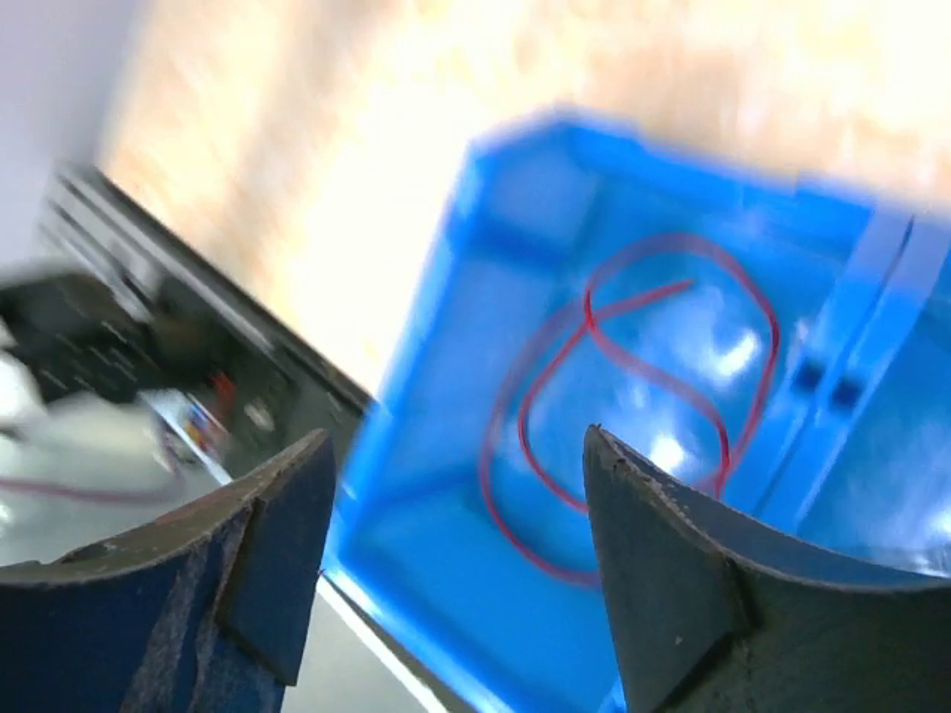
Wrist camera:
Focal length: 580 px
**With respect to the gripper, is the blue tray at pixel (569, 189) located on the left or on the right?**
Right.

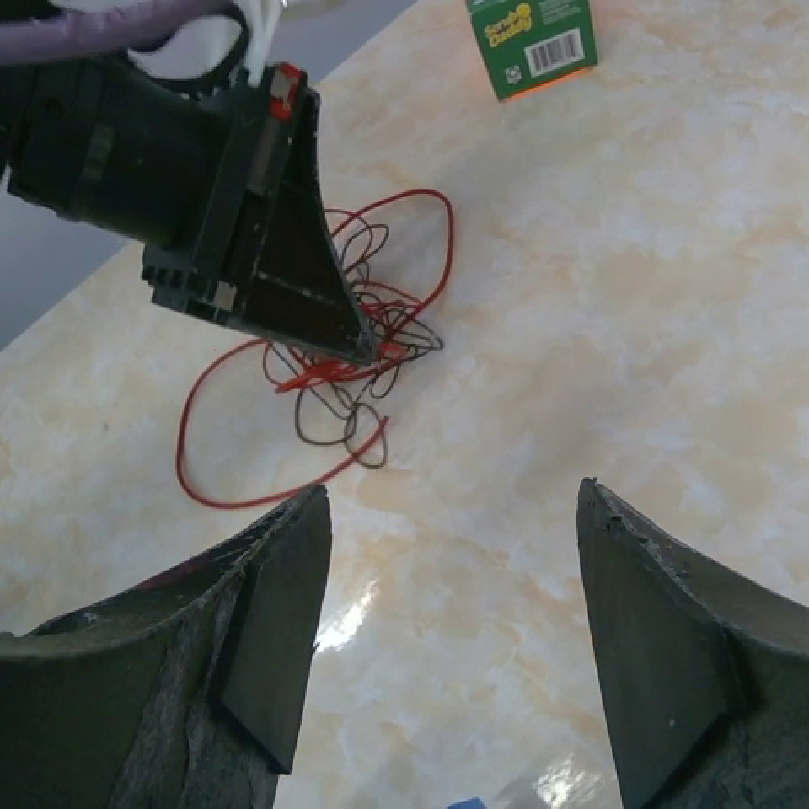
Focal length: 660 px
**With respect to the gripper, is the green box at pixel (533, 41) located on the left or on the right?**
Right.

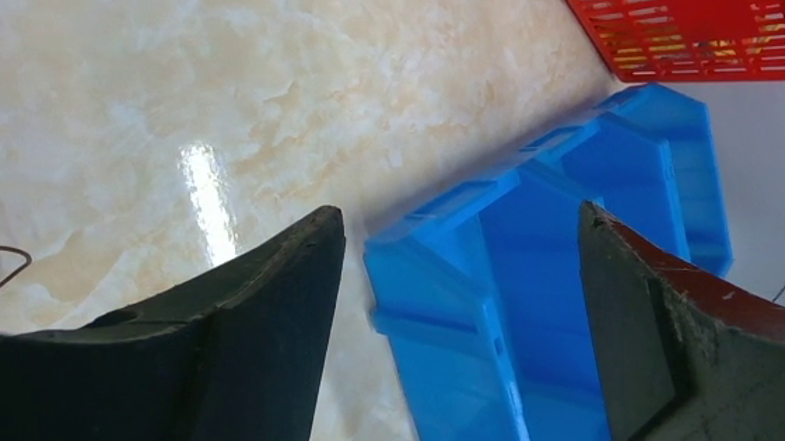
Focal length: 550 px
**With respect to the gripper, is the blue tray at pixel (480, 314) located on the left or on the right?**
Right.

